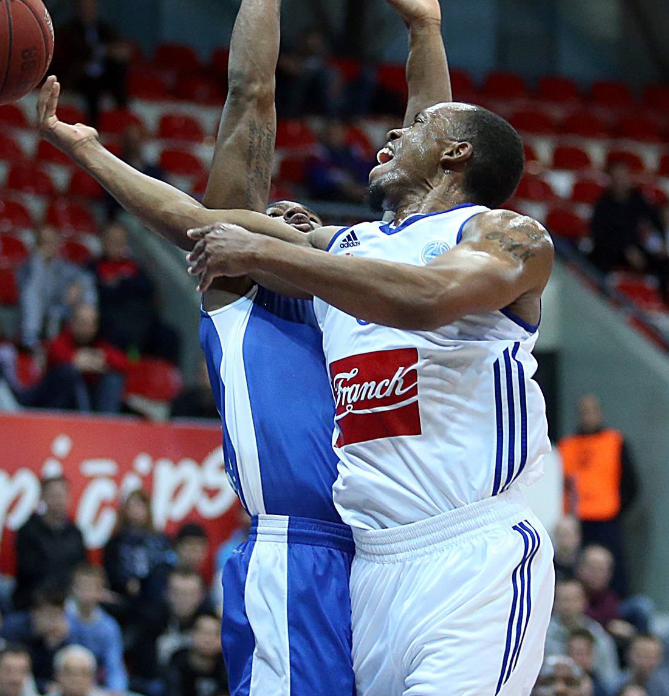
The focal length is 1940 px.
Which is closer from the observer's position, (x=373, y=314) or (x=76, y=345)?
(x=373, y=314)

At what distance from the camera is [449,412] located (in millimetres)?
4652

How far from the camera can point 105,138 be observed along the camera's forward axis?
16.8 meters

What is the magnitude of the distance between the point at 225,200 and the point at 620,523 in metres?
9.75

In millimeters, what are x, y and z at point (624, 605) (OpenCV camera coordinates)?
(1881, 1667, 12635)

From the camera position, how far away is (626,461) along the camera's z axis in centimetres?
1430

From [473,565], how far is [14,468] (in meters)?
7.50

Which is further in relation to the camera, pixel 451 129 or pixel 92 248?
pixel 92 248

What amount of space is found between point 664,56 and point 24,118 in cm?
814

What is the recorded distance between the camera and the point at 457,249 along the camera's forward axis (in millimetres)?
4522

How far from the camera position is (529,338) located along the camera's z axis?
478 centimetres

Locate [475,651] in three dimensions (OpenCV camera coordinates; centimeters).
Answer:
(32, 70, 449)

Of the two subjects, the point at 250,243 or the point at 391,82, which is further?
the point at 391,82

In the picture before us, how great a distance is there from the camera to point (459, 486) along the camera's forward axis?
4.64 m

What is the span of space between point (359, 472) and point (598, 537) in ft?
30.9

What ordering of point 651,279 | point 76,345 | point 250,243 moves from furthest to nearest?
point 651,279, point 76,345, point 250,243

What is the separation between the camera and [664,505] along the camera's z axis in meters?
14.6

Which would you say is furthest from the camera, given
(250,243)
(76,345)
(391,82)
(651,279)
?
(391,82)

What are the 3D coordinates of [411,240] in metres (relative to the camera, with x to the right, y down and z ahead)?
(0.19, -0.26, 4.71)

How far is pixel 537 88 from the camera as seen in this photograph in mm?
21169

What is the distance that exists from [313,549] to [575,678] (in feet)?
8.89

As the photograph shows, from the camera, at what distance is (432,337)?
15.3 feet

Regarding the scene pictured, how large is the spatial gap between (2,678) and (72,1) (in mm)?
11976
